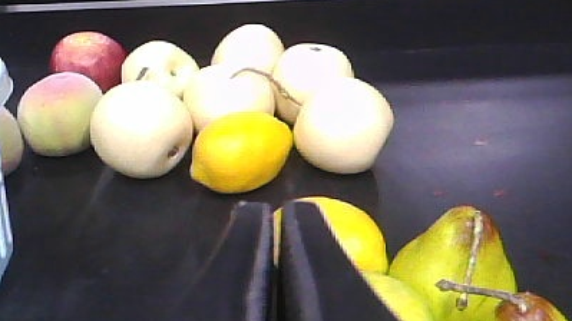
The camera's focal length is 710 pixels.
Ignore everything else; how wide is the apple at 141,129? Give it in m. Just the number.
0.08
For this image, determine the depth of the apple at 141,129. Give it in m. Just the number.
0.58
